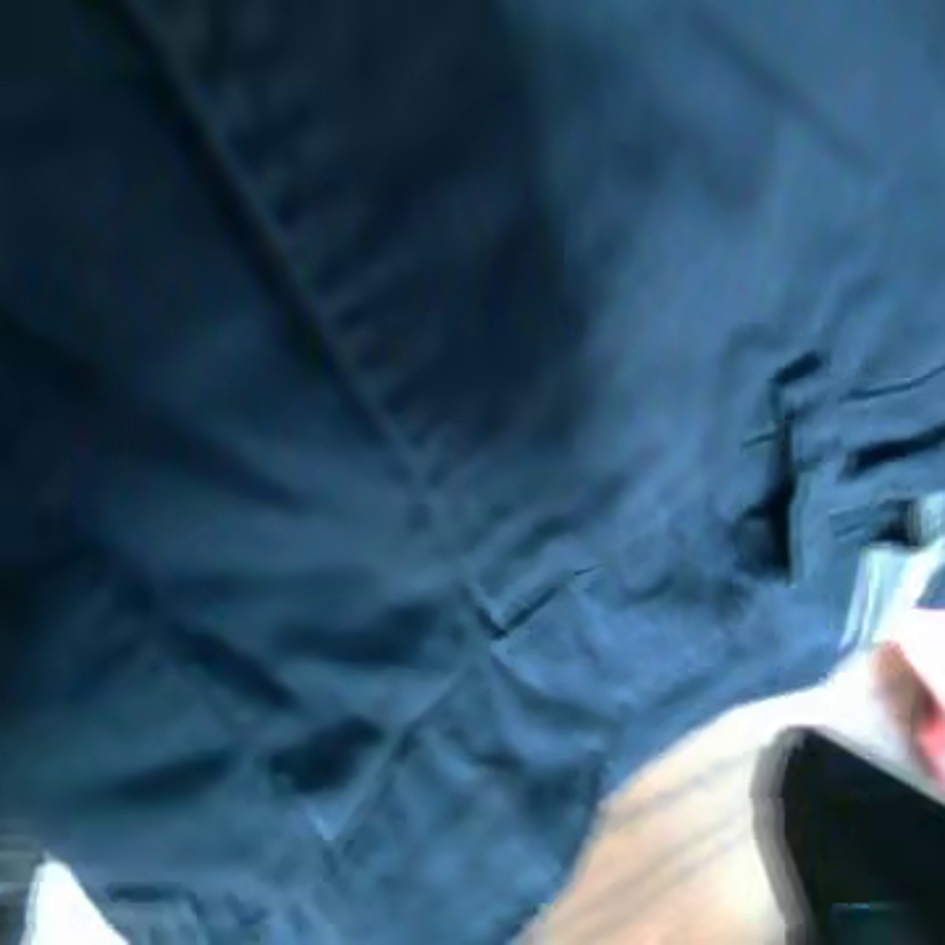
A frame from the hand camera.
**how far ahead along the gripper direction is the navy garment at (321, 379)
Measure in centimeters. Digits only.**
2.4

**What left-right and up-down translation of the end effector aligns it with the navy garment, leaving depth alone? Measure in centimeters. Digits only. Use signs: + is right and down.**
(-0.9, -3.8)

